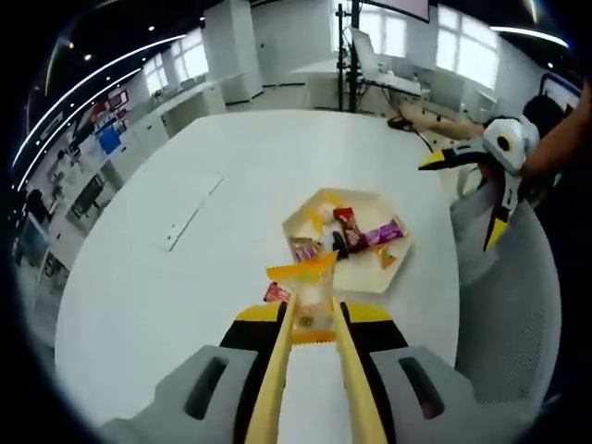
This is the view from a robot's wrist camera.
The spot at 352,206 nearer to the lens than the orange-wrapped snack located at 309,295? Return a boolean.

False

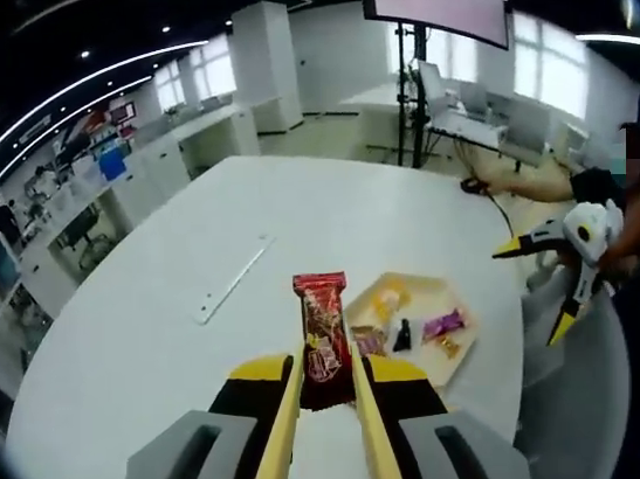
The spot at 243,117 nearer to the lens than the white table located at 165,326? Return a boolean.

False

